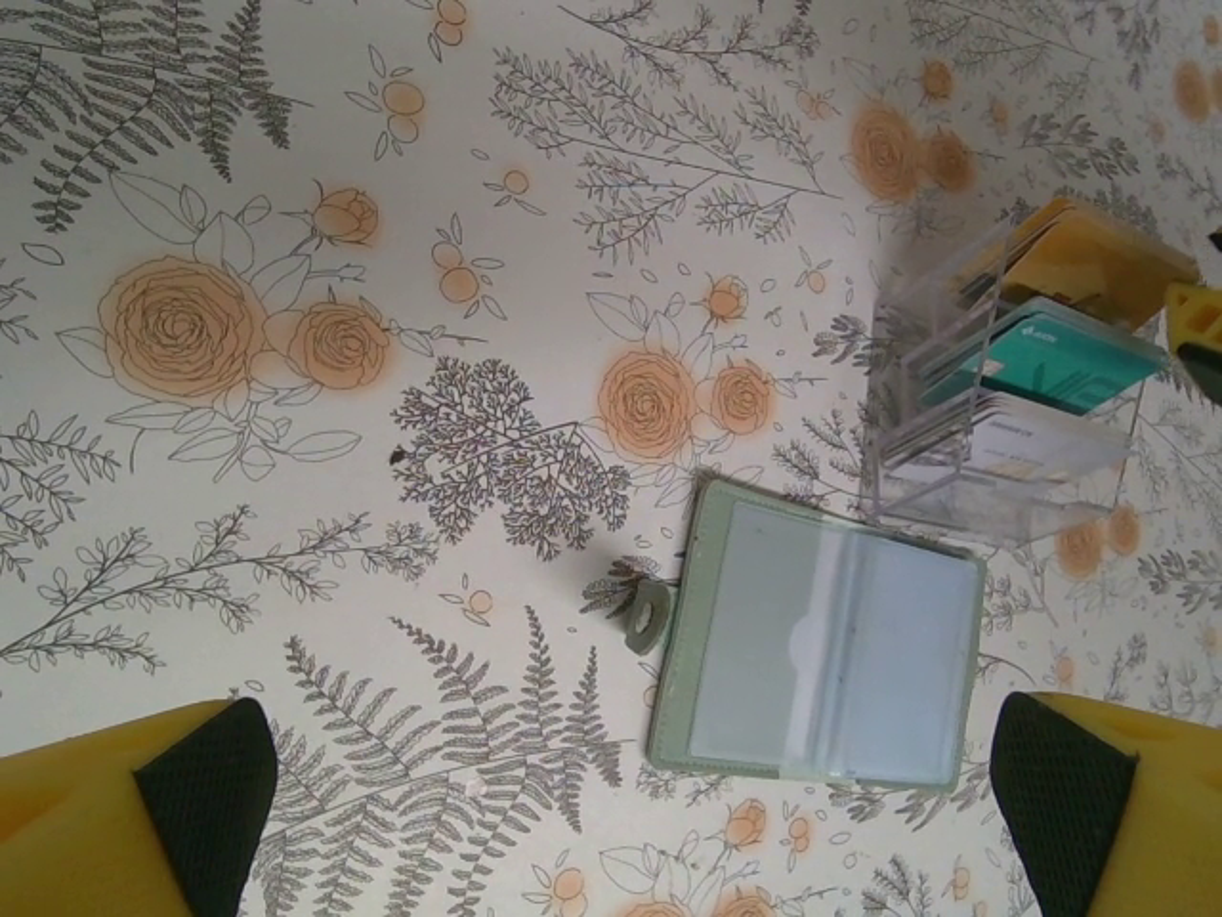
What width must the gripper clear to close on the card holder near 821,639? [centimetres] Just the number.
10.3

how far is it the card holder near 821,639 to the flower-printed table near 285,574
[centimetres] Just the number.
19.9

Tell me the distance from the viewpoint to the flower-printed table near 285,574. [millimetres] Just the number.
213

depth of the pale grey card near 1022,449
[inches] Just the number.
11.7

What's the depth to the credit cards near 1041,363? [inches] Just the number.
11.3

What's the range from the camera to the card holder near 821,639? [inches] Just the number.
11.7

